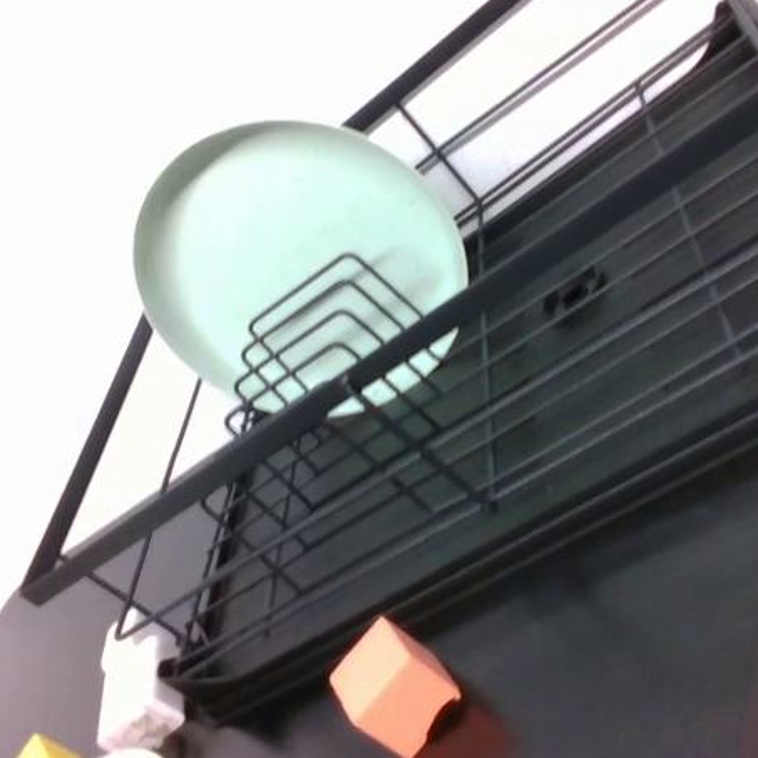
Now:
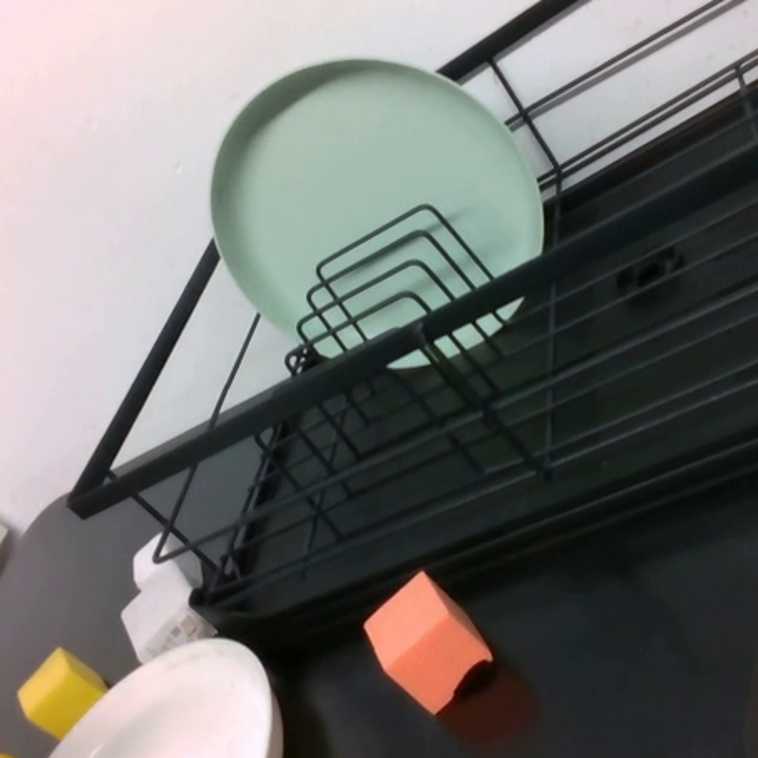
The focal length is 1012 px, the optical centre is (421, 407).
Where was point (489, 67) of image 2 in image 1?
[397, 111]
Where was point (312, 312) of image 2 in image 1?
[248, 370]
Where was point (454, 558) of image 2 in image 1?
[410, 600]
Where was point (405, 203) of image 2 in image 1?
[328, 253]
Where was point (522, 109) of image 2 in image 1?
[436, 148]
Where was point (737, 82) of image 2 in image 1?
[638, 100]
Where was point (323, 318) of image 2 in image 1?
[261, 375]
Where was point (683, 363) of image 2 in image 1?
[613, 381]
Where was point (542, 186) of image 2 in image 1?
[463, 221]
